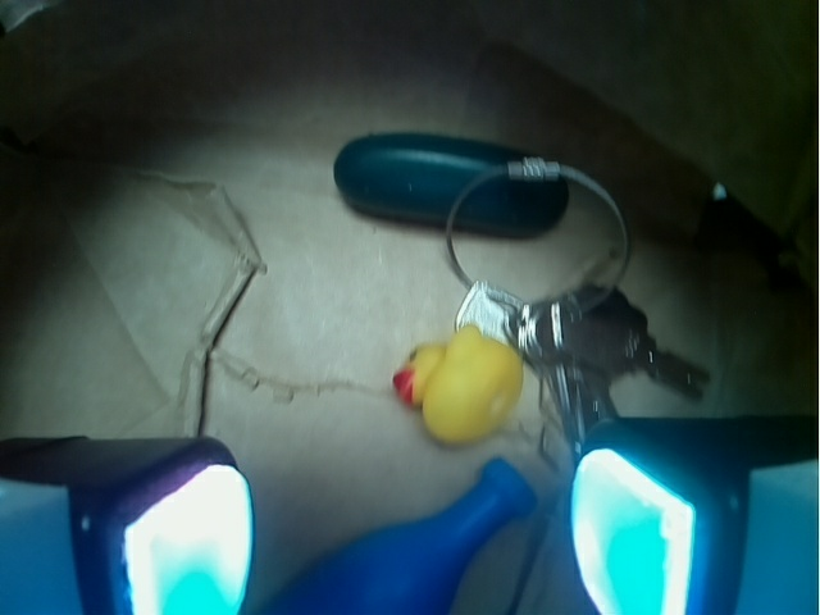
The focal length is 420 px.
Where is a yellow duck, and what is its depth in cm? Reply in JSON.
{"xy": [468, 382], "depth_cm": 10.9}
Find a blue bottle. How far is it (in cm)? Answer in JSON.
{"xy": [423, 545], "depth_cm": 11.0}
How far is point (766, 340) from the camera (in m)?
0.122
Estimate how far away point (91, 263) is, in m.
0.137
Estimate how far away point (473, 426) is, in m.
0.112
